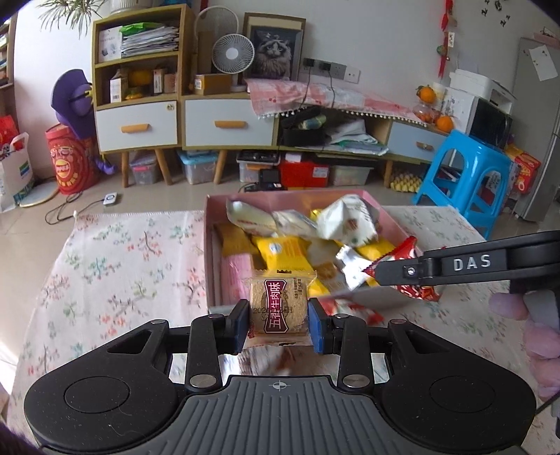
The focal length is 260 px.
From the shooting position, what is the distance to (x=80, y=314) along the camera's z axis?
220 mm

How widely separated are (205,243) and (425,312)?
0.269m

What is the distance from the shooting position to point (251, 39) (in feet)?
3.051

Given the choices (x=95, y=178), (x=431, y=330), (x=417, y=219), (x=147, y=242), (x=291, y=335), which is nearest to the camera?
(x=291, y=335)

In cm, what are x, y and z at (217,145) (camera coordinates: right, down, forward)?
(-26.2, -39.6, 100.7)

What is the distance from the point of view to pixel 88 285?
0.831 ft

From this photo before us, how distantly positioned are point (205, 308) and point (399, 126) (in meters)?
1.202

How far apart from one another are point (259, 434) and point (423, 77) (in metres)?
1.705

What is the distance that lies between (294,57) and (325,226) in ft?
3.752

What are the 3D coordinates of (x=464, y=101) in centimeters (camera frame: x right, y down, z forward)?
(102.6, -78.4, 103.5)

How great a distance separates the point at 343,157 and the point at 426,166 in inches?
24.25

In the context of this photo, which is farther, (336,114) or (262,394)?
(336,114)

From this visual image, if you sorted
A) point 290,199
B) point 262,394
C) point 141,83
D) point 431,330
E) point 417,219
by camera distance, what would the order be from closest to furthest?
point 262,394 < point 431,330 < point 290,199 < point 417,219 < point 141,83

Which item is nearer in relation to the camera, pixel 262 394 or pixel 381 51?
pixel 262 394

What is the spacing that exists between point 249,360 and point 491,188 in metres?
1.923

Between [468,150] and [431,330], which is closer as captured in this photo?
[431,330]

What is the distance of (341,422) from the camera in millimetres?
45

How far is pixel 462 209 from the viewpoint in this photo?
942 millimetres

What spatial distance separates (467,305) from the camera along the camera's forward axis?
287 millimetres

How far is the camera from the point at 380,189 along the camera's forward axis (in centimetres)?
130.2

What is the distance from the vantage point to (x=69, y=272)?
0.856 feet

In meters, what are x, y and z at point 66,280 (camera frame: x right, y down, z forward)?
(-0.277, 0.050, 0.250)

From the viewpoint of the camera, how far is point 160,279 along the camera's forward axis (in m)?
0.280
